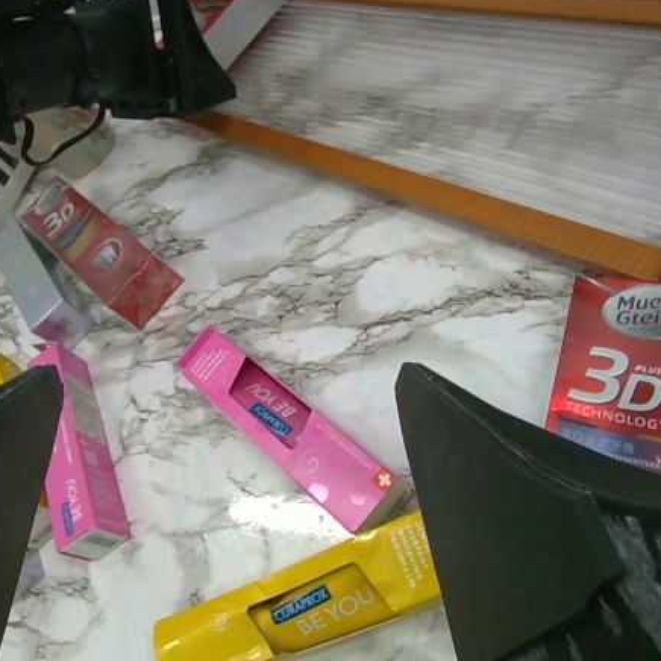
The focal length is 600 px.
L/R of the pink carton at pixel column 355, row 487 w.r.t. gripper ... Right
the red carton at pixel column 634, row 343 horizontal side vs hand ... Right
gap fingertips the yellow carton at pixel column 375, row 578 ... 0.18 m
the pink carton at pixel column 355, row 487 forward separation from the jaw tips along the approach axis ... 0.04 m
depth to the red carton at pixel column 634, row 343 ... 0.27 m
